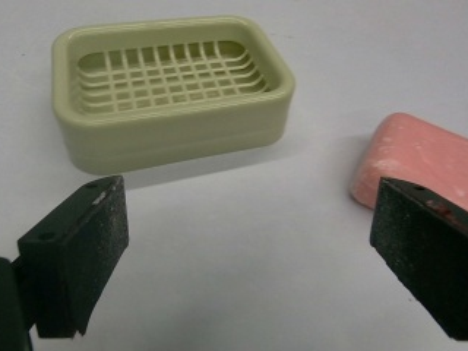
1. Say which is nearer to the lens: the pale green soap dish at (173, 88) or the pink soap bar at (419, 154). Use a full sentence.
Of the pale green soap dish at (173, 88) and the pink soap bar at (419, 154), nearest the camera position is the pink soap bar.
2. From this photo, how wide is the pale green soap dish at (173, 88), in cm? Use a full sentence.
The physical width of the pale green soap dish at (173, 88) comes out to 11.7 cm.
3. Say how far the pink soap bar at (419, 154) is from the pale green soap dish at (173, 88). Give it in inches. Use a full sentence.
Measured point to point, the pink soap bar at (419, 154) and the pale green soap dish at (173, 88) are 5.2 in apart.
